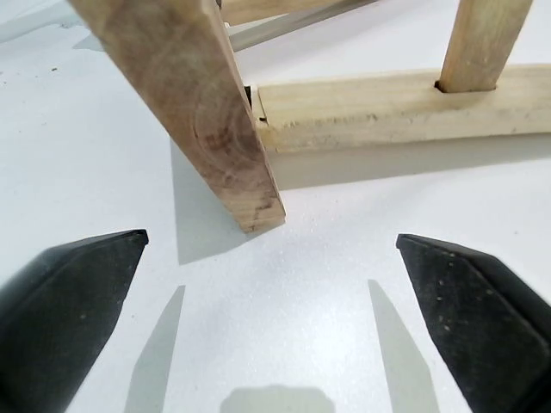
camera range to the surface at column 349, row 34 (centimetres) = 23.3
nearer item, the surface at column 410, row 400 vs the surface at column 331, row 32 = surface at column 410, row 400
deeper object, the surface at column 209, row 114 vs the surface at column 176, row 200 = surface at column 176, row 200
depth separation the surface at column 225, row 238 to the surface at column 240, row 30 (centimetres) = 11.6
